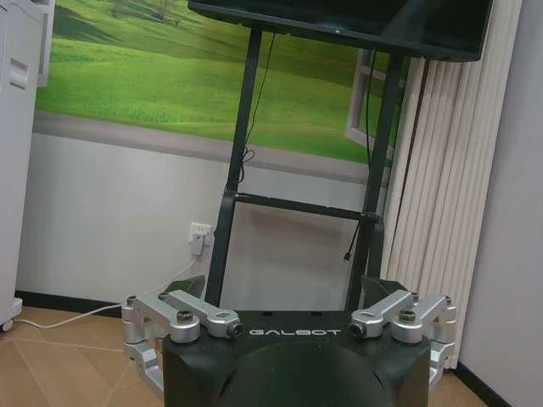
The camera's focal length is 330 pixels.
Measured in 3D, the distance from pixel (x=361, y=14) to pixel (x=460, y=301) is 3.5 ft.
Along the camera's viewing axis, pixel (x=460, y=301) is 4.0 ft out.
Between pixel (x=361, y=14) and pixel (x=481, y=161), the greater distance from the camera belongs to pixel (x=481, y=161).
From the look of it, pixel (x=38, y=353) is 3.4 ft from the camera.
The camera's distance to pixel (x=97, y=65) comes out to 4.1 ft.
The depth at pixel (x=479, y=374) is 4.0 ft.
